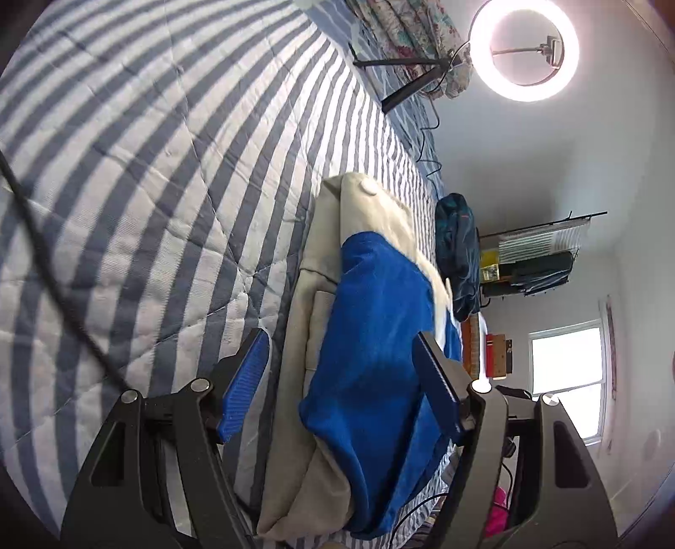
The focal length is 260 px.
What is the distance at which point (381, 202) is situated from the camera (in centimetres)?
19.3

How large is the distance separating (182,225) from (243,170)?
0.056 meters

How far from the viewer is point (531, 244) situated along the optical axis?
1.892 metres

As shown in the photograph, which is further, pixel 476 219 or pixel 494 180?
pixel 476 219

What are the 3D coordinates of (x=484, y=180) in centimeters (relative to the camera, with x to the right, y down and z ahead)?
(121.0, -72.0, 183.8)

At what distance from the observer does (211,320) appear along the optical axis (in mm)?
114

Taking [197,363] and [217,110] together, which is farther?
[217,110]

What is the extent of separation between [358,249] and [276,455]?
133 millimetres

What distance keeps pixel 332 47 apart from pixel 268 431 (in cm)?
46.5

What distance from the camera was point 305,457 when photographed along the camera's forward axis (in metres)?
0.117

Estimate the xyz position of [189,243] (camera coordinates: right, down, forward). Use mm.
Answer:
(-71, -11, 109)

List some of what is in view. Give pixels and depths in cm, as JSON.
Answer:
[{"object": "blue-and-white striped quilted bedcover", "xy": [160, 169], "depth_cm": 9.7}]

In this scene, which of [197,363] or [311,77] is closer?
[197,363]

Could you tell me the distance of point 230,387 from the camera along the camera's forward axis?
7.7cm

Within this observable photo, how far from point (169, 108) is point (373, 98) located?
0.425 metres

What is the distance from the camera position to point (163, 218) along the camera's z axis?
0.098 m

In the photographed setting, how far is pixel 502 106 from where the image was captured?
3.981 feet

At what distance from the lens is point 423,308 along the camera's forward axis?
194 mm
